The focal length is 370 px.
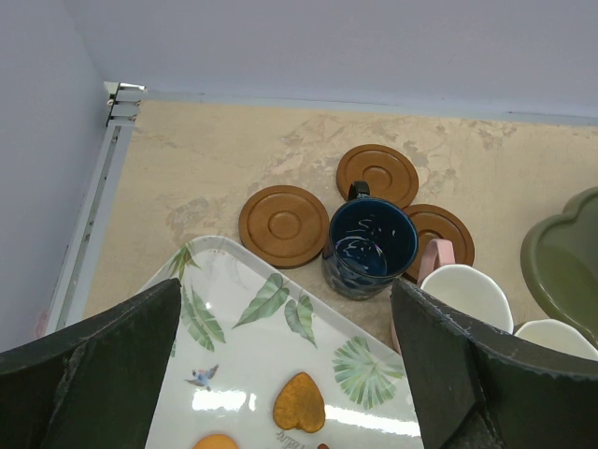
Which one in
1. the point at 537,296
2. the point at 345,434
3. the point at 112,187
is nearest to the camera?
the point at 345,434

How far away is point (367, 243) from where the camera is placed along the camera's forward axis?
416 millimetres

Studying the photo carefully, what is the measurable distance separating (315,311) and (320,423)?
0.108 m

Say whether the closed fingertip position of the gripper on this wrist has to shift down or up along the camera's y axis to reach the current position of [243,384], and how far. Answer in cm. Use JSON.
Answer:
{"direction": "down", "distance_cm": 13.0}

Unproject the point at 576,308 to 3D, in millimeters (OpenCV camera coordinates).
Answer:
(315, 93, 417)

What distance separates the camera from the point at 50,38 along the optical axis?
0.416 meters

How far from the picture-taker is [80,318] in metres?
0.390

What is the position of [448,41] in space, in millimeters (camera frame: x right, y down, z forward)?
(195, -251, 488)

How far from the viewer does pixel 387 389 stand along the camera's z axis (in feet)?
1.204

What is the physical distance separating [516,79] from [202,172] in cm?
48.0

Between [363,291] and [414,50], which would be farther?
[414,50]

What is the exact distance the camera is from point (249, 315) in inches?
15.35

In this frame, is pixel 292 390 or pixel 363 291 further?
pixel 363 291

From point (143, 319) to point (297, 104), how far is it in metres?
0.485

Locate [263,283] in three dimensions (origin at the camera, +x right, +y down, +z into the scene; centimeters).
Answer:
(-4.7, 6.3, 40.8)

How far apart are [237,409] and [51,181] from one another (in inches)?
13.02

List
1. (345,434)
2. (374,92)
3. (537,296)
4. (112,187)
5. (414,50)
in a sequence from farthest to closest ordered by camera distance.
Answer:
(374,92) > (414,50) > (112,187) > (537,296) > (345,434)

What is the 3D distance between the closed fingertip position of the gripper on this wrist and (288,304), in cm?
25.8

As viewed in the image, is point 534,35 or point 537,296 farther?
point 534,35

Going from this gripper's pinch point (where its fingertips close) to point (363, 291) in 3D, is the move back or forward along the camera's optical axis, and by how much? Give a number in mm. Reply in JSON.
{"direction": "forward", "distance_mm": 231}

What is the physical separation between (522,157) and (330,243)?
0.368 meters

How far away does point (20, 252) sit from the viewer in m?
0.369

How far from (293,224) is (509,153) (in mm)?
346

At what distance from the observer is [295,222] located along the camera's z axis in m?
0.443

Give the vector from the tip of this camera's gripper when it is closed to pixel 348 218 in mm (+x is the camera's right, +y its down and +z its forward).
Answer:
(54, -34, 235)

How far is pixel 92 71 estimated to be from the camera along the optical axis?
1.664 ft

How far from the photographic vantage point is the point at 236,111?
528mm
